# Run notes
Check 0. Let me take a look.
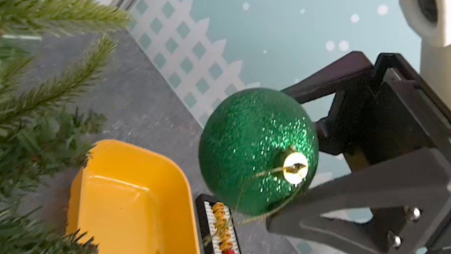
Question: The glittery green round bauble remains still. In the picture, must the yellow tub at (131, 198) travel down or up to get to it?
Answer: up

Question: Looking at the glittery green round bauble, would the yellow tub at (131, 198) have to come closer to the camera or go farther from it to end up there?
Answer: closer

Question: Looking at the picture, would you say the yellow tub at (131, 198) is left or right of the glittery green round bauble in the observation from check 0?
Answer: left

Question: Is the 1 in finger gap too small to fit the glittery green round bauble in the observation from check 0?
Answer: yes

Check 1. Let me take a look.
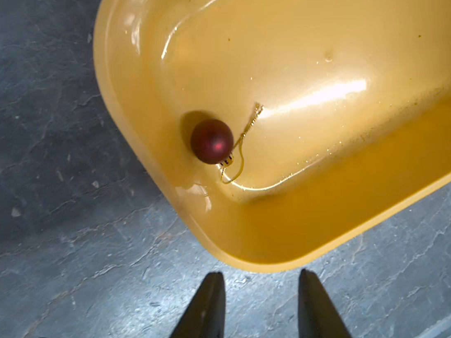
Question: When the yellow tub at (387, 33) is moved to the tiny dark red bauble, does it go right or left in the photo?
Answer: left

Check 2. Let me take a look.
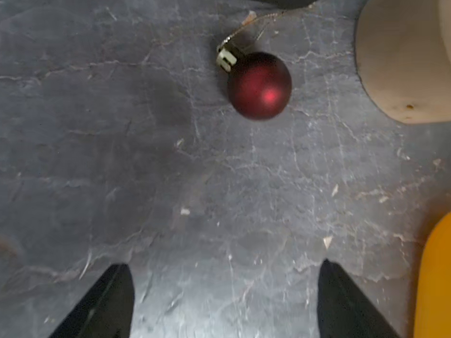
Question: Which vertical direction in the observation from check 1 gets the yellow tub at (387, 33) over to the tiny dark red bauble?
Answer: down

